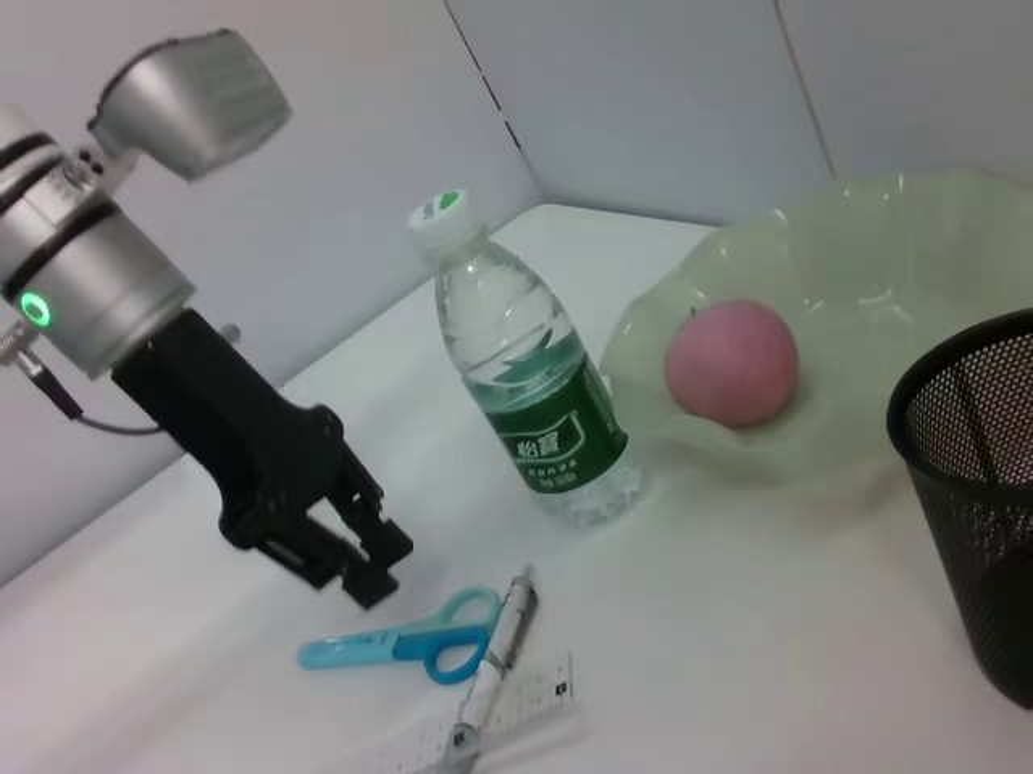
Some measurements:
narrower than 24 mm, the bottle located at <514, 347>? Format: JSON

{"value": false}

